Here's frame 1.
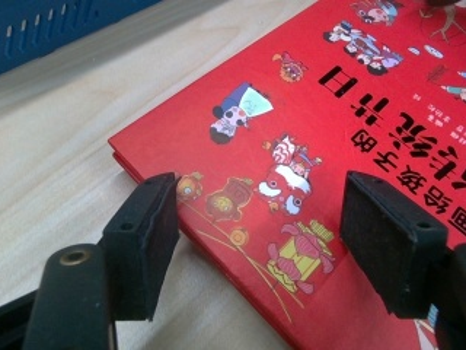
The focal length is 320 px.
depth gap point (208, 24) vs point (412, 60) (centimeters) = 4.2
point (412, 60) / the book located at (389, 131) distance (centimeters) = 5.0
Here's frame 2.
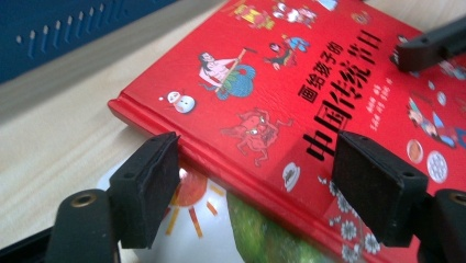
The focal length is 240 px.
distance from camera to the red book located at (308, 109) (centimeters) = 10.8
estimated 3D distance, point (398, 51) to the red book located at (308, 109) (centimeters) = 8.7
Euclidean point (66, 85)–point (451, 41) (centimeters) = 21.4
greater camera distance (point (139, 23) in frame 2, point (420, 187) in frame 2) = point (139, 23) in frame 2
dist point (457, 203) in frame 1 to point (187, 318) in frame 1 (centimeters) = 9.9
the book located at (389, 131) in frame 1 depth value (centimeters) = 11.4
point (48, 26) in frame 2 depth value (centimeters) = 12.0
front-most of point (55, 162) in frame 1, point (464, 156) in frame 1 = point (464, 156) in frame 1
